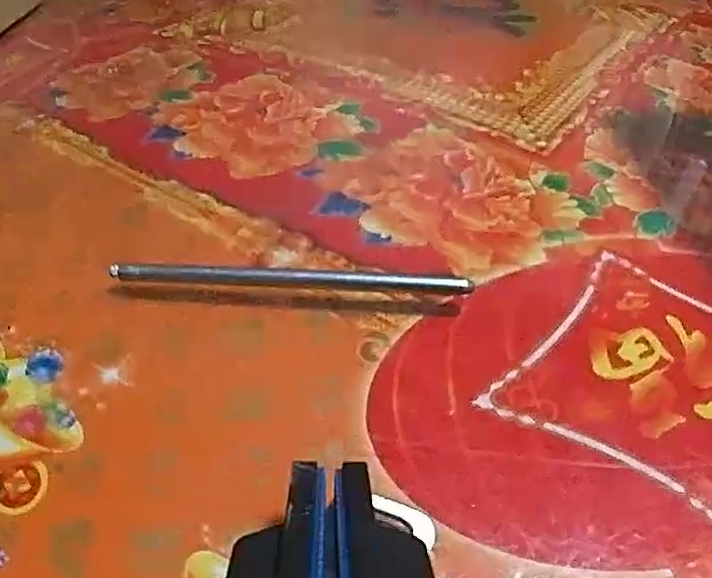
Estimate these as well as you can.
Seen from the camera, the spot at (325, 451) lies at a depth of 15.4 cm.
Between the spot at (383, 54) and the spot at (493, 275), the one that lies farther from the camera is the spot at (383, 54).
From the lens, the spot at (519, 534) is about 13.6 cm away.
From the lens, the spot at (487, 489) is about 14.5 cm away.
